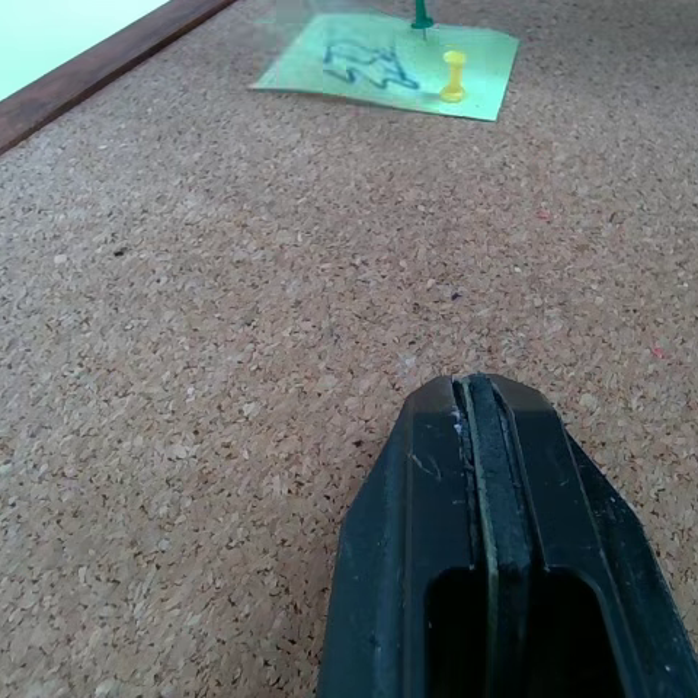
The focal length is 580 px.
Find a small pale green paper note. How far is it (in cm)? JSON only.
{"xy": [355, 57], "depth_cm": 18.8}
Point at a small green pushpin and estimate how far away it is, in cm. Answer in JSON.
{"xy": [423, 21], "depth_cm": 19.7}
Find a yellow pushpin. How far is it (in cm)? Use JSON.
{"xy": [452, 93], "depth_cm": 17.5}
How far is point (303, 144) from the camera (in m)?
0.16
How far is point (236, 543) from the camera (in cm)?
9.5
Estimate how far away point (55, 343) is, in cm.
11.9
